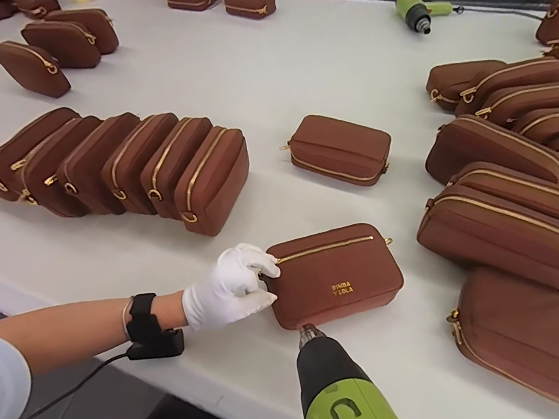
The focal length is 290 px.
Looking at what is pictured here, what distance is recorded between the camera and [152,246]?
548 millimetres

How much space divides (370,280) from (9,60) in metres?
1.032

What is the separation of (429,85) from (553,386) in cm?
65.3

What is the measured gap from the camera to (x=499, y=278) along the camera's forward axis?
38.4 cm

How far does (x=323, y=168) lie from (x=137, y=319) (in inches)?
16.18

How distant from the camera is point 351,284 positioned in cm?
40.8

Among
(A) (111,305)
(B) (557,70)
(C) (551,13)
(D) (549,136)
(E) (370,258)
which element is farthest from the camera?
(C) (551,13)

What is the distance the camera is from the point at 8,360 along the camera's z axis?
238mm

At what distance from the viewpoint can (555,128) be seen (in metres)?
0.474

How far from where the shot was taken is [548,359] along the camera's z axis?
337 mm

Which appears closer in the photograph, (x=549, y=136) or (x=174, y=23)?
(x=549, y=136)

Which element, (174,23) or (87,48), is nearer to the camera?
(87,48)

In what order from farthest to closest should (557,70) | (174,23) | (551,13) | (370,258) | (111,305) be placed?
(174,23) → (551,13) → (557,70) → (370,258) → (111,305)

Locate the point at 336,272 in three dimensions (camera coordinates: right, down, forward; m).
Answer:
(0.083, 0.090, 0.418)

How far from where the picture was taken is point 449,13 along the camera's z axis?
975 millimetres

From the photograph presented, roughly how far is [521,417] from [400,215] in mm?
318

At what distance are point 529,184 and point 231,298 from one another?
0.441 meters

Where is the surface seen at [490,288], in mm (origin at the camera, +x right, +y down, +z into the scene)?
(275, 103, 378)

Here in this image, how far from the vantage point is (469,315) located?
382 millimetres

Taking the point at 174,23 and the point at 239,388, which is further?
the point at 174,23

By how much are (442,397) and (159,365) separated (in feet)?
1.257

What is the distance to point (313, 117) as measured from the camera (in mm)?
634

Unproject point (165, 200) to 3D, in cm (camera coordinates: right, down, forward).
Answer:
(-19.5, -1.5, 49.3)
